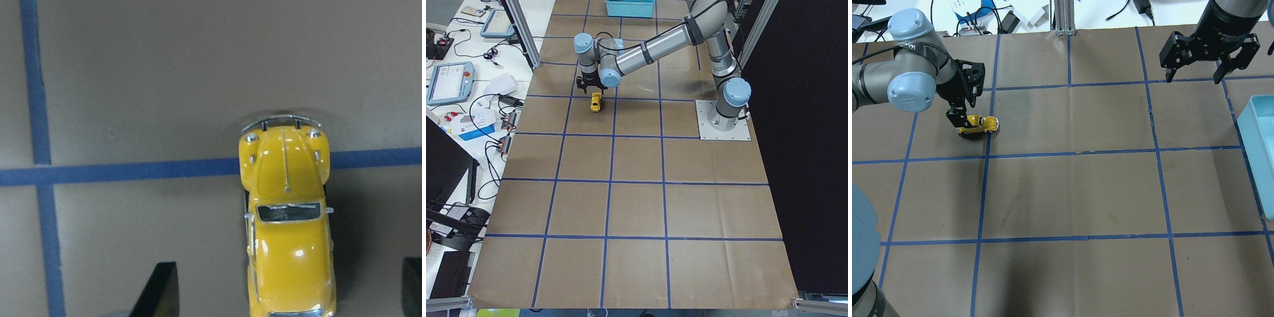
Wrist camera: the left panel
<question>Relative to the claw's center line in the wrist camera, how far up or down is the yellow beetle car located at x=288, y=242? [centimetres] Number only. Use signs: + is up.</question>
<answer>0.2</answer>
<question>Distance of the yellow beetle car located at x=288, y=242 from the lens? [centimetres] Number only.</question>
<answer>18.8</answer>
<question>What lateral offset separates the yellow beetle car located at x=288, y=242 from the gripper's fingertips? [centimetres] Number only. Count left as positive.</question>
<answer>-0.3</answer>
